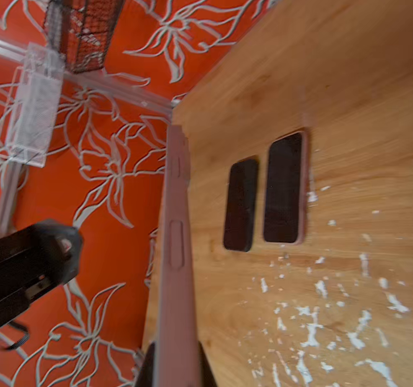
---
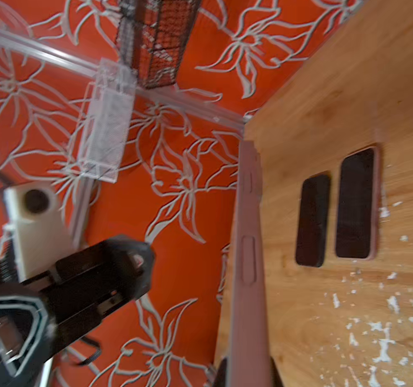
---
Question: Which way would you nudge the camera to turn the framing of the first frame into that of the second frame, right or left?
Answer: left

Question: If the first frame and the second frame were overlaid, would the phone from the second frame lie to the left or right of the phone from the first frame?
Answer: right

